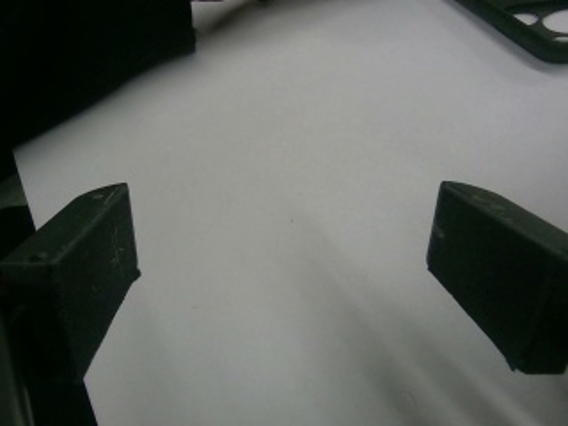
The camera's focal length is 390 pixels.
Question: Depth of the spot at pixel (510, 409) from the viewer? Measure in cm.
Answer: 12.5

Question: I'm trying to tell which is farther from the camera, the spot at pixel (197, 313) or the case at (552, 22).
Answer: case at (552, 22)

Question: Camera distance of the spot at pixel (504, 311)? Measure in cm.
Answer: 8.2

